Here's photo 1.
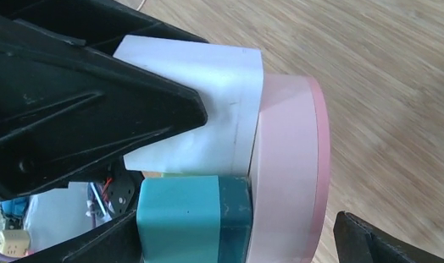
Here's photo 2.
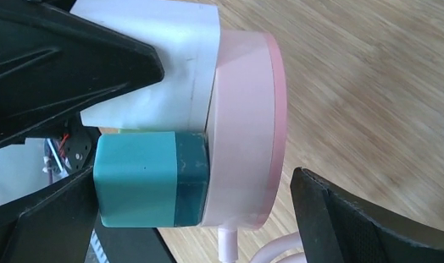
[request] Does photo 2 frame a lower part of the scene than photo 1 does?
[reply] yes
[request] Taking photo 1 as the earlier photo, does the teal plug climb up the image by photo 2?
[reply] yes
